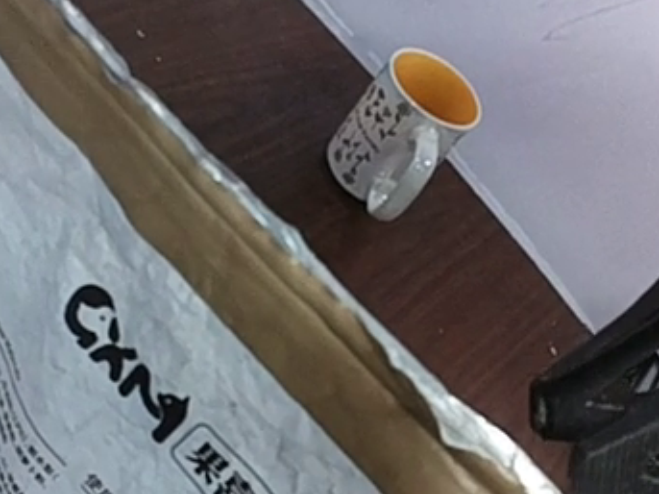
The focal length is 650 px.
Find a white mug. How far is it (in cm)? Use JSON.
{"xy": [410, 131], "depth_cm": 48.1}
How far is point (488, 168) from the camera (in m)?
0.703
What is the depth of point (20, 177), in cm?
14.6
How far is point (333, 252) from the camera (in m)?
0.524
